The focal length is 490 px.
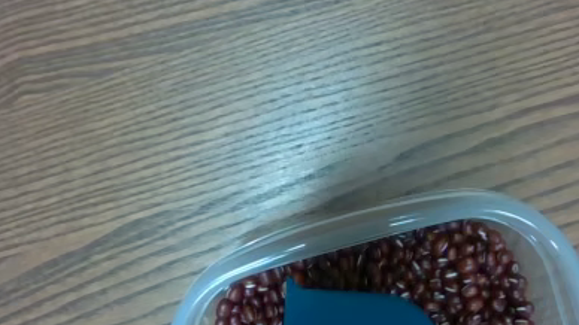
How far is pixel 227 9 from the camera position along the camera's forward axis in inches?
10.03

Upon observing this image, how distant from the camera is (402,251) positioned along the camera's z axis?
212mm

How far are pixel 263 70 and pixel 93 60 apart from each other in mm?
91

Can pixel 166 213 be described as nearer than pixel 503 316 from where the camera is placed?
No

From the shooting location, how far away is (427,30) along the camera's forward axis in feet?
0.803

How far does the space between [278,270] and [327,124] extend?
8.0cm

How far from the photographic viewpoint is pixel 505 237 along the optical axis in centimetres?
20.2

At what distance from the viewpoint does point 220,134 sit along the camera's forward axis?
0.254 metres

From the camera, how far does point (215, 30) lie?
0.837 ft

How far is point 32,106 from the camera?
264 millimetres

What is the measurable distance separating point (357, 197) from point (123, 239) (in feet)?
0.414

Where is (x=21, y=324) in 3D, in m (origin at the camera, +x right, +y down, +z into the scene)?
(-0.147, 0.089, 0.263)

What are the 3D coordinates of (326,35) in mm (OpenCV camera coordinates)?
(19, -65, 250)

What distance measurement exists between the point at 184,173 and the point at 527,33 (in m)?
0.187

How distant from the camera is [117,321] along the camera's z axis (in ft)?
0.845

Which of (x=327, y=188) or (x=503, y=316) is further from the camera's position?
(x=327, y=188)

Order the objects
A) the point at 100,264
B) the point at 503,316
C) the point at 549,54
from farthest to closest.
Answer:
1. the point at 100,264
2. the point at 549,54
3. the point at 503,316

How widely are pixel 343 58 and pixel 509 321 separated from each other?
0.146 metres

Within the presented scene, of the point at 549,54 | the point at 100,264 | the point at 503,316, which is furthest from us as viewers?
the point at 100,264

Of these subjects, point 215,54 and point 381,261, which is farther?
point 215,54

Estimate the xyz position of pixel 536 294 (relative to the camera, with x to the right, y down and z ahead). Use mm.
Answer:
(107, 57, 203)

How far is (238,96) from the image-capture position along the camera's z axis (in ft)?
0.831

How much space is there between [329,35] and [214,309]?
0.145 meters
